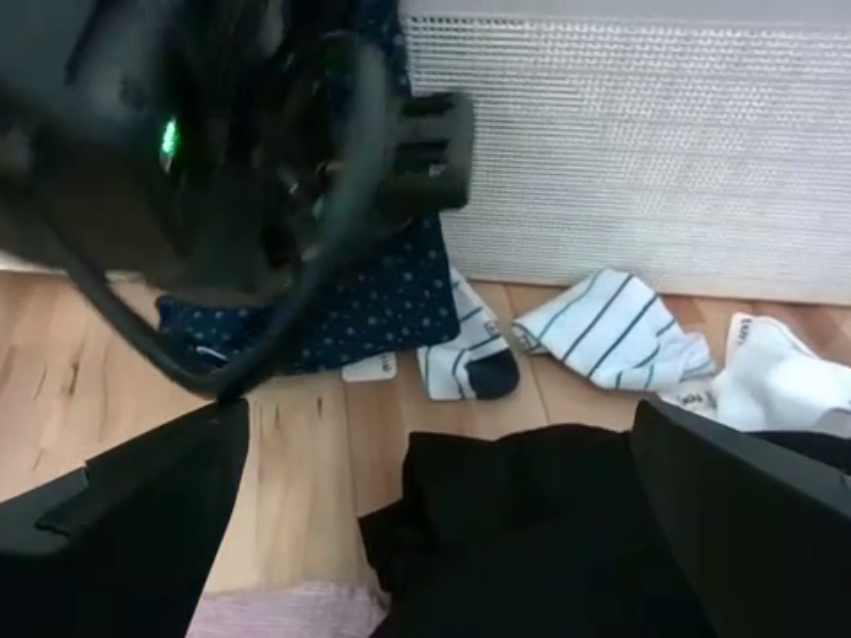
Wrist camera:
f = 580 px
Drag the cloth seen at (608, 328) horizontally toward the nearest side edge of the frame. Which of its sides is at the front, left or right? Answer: Right
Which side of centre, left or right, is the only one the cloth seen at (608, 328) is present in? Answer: Right
